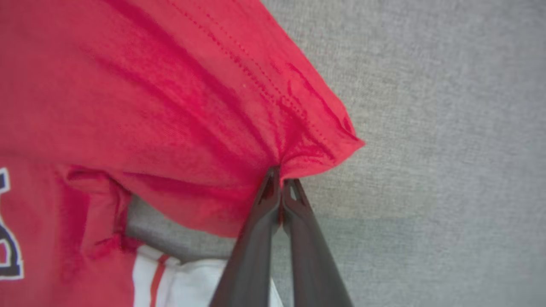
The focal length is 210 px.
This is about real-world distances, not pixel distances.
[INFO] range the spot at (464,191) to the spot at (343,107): 4 inches.
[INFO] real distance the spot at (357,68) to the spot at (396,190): 3 inches.
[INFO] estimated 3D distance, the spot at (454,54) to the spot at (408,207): 3 inches.
